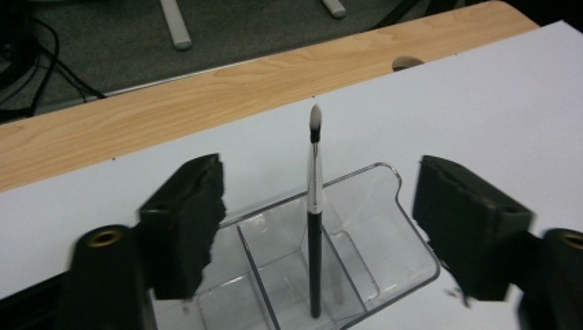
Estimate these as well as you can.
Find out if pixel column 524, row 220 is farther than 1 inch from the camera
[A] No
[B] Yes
[B] Yes
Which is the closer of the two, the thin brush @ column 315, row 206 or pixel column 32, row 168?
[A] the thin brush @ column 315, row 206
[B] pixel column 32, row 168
[A] the thin brush @ column 315, row 206
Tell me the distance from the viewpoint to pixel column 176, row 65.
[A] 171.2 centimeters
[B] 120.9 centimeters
[B] 120.9 centimeters
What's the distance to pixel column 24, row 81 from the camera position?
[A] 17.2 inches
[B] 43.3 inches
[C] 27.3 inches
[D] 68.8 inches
[B] 43.3 inches
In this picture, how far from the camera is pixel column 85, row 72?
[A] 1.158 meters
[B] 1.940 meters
[A] 1.158 meters
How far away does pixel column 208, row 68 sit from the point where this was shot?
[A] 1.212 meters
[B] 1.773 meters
[A] 1.212 meters
